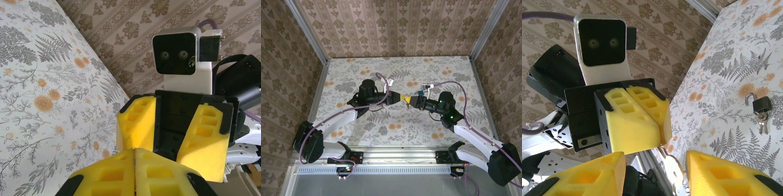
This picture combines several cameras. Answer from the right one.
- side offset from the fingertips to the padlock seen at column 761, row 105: 0.219 m right
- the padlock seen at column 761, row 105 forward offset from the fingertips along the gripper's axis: 0.211 m
